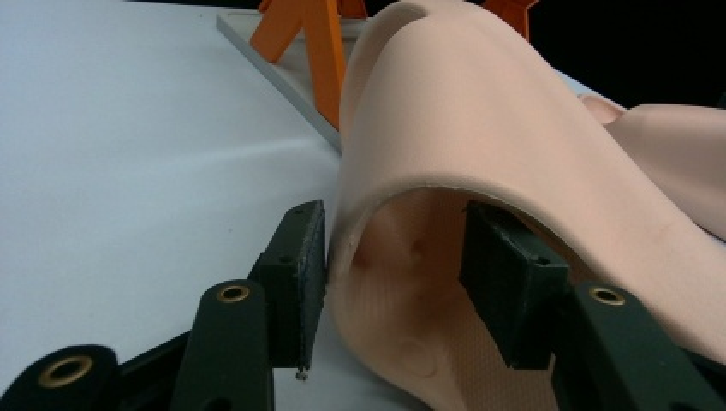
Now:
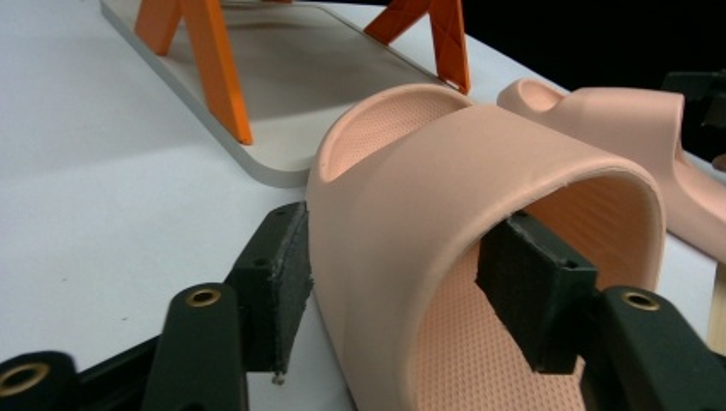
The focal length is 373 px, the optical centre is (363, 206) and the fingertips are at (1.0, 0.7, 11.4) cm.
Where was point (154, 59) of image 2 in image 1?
[267, 66]
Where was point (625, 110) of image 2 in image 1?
[687, 127]
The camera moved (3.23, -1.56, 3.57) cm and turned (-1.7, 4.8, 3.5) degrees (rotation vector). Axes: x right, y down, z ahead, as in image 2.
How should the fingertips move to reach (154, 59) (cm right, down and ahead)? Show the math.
In image 1: (267, 66)
Lens distortion: small
With the camera's turn undone = (267, 66) rotated by (1.7, -4.8, -3.5) degrees = (222, 57)
Shift in x = 222 - 154 = 68 px
Pixels from centre = 222 - 363 = -141 px
Depth = (focal length * move right - pixels from centre * move ahead) / shift = (373 * 3.23 - (-141) * 3.57) / 68 = (1204.79 - (-503.37)) / 68 = 1708.16 / 68 = 25.1 cm
Right of the camera ≈ -14.2 cm
Down from the camera ≈ -10.0 cm
From the fingertips = (right, down, depth) - fingertips = (-14.2, -10.0, 25.1) - (1.0, 0.7, 11.4) = (-15.2, -10.7, 13.7) cm
Between the fingers? no
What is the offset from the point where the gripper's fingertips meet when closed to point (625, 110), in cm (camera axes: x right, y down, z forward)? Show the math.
In image 1: (687, 127)
Lens distortion: small
With the camera's turn undone = (687, 127) rotated by (1.7, -4.8, -3.5) degrees = (633, 103)
Shift in x = 633 - 625 = 8 px, too small to triangulate
Depth by eye ≈ 27.9 cm
Right of the camera ≈ 19.9 cm
Down from the camera ≈ -7.2 cm
From the fingertips = (right, down, depth) - fingertips = (19.9, -7.2, 27.9) - (1.0, 0.7, 11.4) = (18.9, -7.9, 16.5) cm
Between the fingers? no
